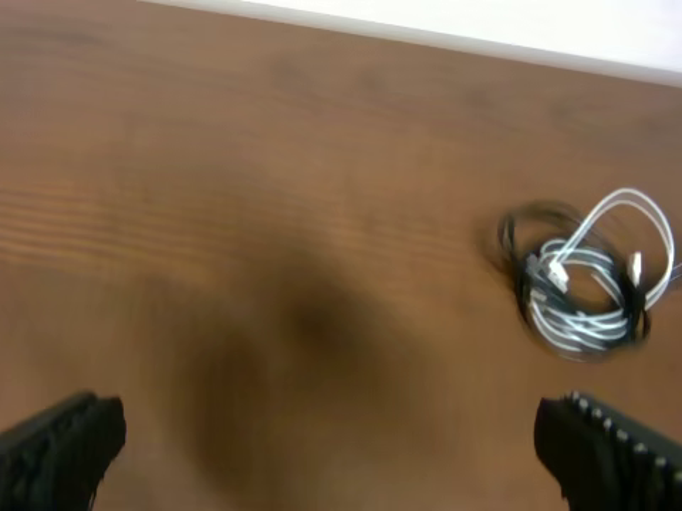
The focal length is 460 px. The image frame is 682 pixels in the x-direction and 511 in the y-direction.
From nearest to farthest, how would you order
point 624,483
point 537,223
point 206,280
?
1. point 624,483
2. point 206,280
3. point 537,223

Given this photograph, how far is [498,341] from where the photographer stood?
0.326m

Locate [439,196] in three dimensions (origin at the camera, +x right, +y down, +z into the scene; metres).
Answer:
(0.083, -0.050, 0.392)

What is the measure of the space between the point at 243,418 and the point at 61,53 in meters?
0.371

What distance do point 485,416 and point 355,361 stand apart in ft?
0.293

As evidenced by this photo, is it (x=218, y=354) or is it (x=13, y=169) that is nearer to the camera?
(x=218, y=354)

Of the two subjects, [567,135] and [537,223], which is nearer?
[537,223]

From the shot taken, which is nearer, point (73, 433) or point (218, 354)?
point (73, 433)

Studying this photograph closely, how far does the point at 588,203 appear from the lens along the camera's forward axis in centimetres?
41.7

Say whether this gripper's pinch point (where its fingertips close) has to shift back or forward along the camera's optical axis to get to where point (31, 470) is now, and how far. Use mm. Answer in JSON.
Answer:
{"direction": "back", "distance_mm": 26}

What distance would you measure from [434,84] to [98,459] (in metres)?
0.464

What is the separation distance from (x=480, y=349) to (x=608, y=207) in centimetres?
20.5

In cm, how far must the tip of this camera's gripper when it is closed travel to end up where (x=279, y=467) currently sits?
18.9

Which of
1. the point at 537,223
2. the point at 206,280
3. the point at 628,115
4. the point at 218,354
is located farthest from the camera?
the point at 628,115

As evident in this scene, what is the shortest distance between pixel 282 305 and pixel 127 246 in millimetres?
117

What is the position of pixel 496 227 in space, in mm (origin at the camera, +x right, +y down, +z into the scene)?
(128, -23, 383)

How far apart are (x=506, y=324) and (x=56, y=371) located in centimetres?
29.6

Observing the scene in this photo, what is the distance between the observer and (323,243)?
34.7cm

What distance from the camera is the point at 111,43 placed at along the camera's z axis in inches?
16.96

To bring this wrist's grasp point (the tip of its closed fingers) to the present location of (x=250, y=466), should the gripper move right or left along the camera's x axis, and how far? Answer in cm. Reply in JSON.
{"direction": "left", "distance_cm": 4.8}

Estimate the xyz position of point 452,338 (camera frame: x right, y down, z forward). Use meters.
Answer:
(0.077, 0.058, 0.322)

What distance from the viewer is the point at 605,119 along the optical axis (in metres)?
0.490

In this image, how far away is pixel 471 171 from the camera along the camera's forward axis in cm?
41.4

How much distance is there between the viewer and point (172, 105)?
0.399 meters

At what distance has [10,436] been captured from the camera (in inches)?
2.85

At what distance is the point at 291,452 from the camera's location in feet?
0.869

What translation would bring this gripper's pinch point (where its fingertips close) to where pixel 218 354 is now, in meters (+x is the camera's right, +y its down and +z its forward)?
(-0.075, 0.028, 0.193)
